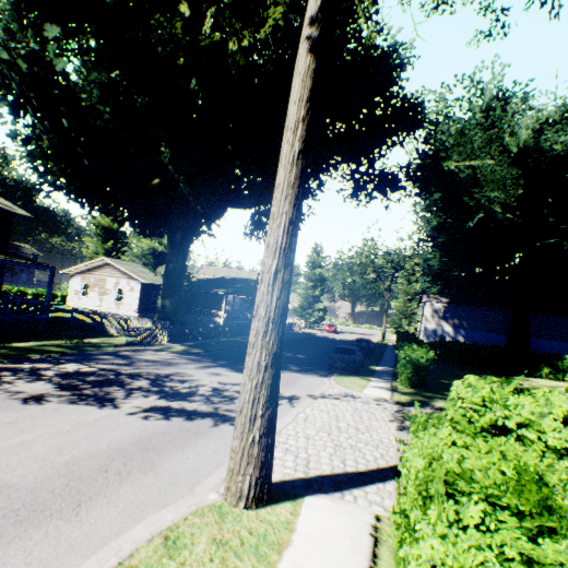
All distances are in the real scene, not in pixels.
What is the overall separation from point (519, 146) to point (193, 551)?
32.8m

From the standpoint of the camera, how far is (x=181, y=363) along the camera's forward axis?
1875 centimetres

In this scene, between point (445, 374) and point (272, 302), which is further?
point (445, 374)

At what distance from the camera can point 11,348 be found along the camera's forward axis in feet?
55.8

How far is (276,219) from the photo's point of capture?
6767mm

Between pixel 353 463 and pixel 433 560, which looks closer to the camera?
pixel 433 560

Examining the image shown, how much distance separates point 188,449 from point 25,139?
1754 centimetres

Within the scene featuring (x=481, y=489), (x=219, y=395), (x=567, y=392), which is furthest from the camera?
(x=219, y=395)

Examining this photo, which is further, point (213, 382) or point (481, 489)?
point (213, 382)

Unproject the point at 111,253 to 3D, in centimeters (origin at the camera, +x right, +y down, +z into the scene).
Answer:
(-2396, -413, 4805)

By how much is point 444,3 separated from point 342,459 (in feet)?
52.0

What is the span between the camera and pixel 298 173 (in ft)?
22.8

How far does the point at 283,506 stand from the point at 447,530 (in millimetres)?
4330

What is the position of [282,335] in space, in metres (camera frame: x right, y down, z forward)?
(-0.04, 1.00, 6.67)

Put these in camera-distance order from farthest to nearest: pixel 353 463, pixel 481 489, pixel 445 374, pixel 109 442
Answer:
pixel 445 374, pixel 353 463, pixel 109 442, pixel 481 489

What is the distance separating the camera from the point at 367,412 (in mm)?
13713

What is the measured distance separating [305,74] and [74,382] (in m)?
12.6

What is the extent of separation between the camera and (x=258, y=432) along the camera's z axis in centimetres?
628

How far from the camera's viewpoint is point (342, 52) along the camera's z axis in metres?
25.9

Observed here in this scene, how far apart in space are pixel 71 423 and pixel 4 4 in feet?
74.3

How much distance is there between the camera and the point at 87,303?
39.3 meters

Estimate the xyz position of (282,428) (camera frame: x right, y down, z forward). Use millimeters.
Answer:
(-64, 4475, 10683)

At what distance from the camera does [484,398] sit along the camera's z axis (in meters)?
5.53
